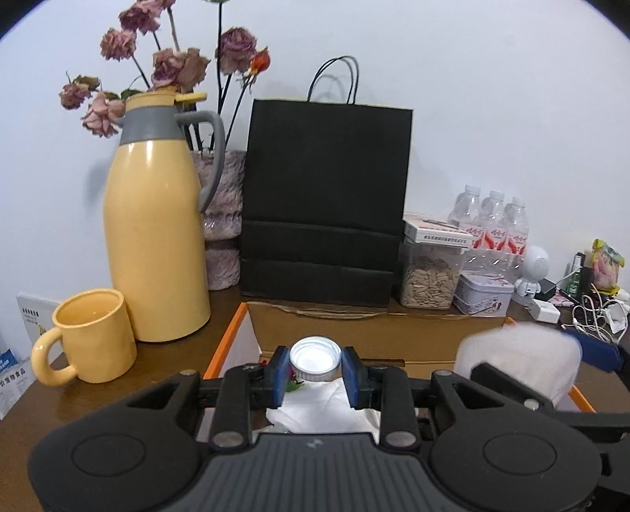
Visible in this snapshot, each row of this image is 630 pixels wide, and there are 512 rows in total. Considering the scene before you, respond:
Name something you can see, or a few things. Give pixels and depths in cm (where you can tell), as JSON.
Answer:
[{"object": "tin", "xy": [482, 294], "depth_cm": 45.7}, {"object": "seed jar", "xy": [429, 280], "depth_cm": 46.7}, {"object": "white bottle cap", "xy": [315, 359]}, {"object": "yellow thermos", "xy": [156, 236], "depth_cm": 29.7}, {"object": "open cardboard box", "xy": [354, 335], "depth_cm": 32.7}, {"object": "brown table", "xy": [99, 398], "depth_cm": 23.1}]

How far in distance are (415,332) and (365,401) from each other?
0.243 metres

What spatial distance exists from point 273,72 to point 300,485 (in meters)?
0.599

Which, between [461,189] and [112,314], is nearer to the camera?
[112,314]

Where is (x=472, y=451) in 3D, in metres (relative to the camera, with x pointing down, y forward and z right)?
(0.037, 0.050, 0.035)

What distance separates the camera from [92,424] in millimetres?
53

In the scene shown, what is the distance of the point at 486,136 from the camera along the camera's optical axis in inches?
18.62

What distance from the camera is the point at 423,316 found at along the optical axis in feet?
1.046

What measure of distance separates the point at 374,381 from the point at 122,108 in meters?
0.453

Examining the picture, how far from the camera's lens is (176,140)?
292mm

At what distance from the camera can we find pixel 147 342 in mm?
335

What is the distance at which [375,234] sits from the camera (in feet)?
1.464

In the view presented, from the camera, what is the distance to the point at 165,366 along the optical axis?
0.988ft

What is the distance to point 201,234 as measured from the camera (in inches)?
14.12

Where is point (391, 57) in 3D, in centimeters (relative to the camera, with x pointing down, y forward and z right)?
(-43.8, 42.4, 14.6)

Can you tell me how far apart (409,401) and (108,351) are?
0.307 m

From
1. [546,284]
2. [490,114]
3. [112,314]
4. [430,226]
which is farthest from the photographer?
[546,284]

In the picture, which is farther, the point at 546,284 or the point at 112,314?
the point at 546,284
